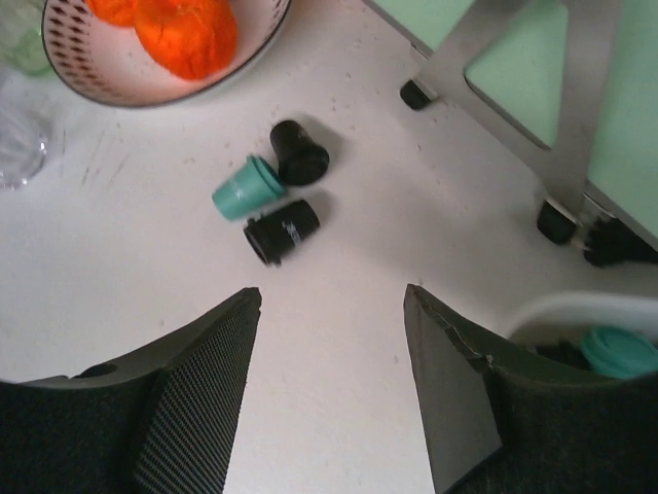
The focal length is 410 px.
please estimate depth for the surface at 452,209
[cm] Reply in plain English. 26.4 cm or so.
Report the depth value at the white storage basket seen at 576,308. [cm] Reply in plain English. It's roughly 18.2 cm from the lens.
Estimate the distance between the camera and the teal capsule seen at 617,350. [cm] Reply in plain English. I'd say 19.5 cm.
